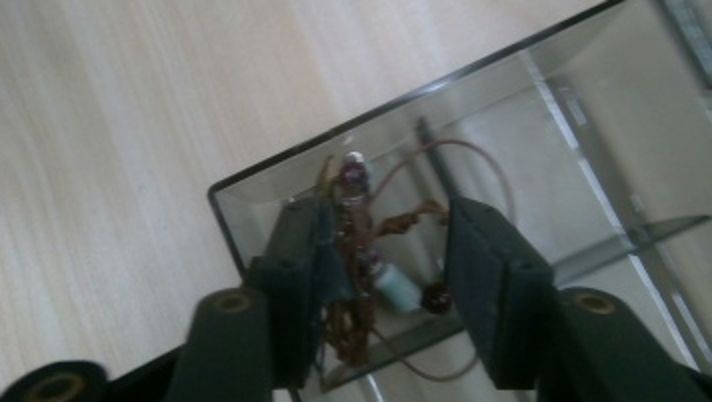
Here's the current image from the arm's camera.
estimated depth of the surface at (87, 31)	6.3 inches
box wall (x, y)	(403, 103)
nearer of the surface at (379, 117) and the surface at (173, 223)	the surface at (379, 117)
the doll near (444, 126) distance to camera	not in frame
